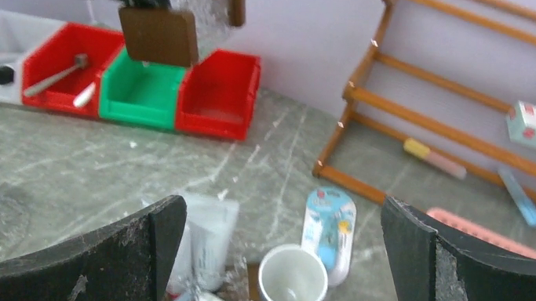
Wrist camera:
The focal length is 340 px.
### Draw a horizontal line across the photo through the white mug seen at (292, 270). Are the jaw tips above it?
yes

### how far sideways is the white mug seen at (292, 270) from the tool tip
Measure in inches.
0.1 right

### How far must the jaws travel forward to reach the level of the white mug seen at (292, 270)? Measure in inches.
2.6

